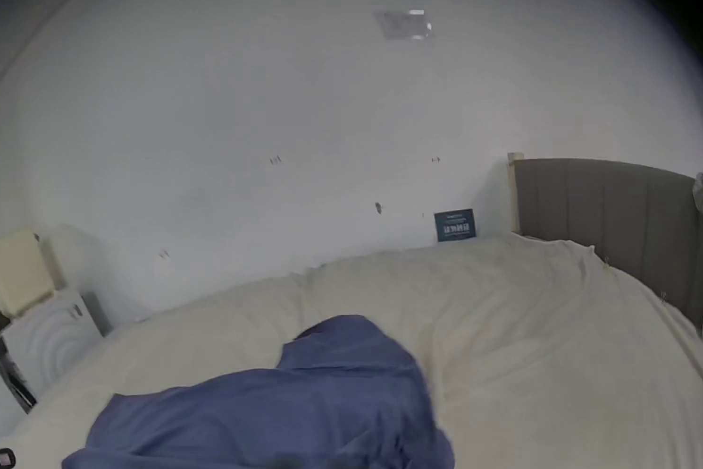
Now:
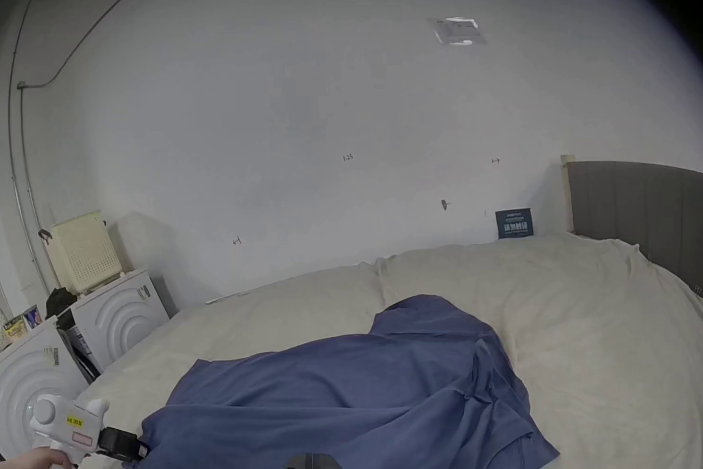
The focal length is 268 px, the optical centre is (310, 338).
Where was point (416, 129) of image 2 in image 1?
[350, 129]
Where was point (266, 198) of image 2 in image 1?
[192, 208]
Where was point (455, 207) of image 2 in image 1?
[390, 210]
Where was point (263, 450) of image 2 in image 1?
out of view
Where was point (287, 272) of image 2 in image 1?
[215, 285]
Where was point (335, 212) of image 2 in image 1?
[262, 220]
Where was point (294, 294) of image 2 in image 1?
[217, 312]
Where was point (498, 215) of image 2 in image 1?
[437, 217]
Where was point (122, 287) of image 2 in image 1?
[53, 308]
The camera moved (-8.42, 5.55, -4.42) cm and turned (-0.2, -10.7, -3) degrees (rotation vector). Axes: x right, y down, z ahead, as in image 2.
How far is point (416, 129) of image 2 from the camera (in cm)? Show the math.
In image 1: (350, 129)
Lens distortion: too large to triangulate
Estimated depth ≈ 79.6 cm
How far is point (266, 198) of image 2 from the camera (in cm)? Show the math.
In image 1: (192, 208)
Lens distortion: too large to triangulate
Estimated depth ≈ 111.5 cm
